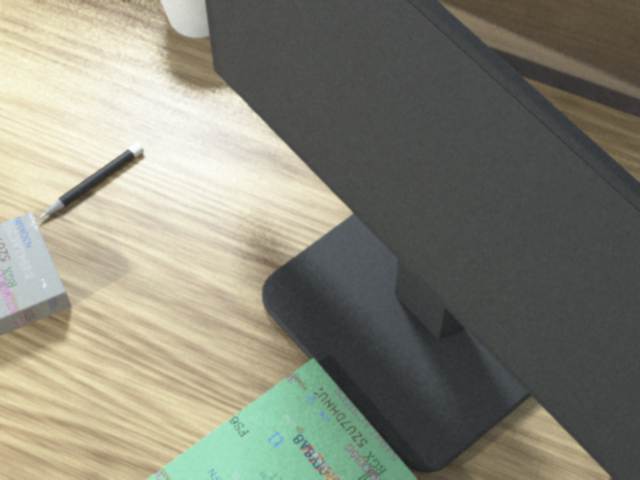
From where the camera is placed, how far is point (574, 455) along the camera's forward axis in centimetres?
104.7

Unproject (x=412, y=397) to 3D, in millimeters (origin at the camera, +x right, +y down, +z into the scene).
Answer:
(74, 127, 1061)

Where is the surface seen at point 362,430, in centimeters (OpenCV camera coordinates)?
(3.4, 15.0, 104.1)

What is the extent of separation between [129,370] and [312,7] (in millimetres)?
369

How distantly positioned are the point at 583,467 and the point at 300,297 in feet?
0.88

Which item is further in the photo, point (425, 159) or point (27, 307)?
point (27, 307)

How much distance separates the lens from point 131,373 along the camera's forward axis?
1083 millimetres

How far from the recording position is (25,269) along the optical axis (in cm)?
109.9

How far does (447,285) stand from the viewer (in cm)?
97.1

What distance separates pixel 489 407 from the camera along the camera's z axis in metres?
1.06

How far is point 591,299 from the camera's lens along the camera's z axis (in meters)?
0.80

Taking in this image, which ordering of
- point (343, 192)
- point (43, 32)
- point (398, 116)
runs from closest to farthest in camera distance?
point (398, 116) < point (343, 192) < point (43, 32)

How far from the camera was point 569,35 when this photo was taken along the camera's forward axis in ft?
3.91

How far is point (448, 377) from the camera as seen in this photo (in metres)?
1.07

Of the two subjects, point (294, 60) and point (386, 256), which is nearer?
point (294, 60)

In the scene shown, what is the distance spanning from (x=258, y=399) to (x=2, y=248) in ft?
0.83

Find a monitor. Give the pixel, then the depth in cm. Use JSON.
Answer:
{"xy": [454, 223], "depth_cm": 89.4}

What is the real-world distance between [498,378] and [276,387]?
0.18 metres
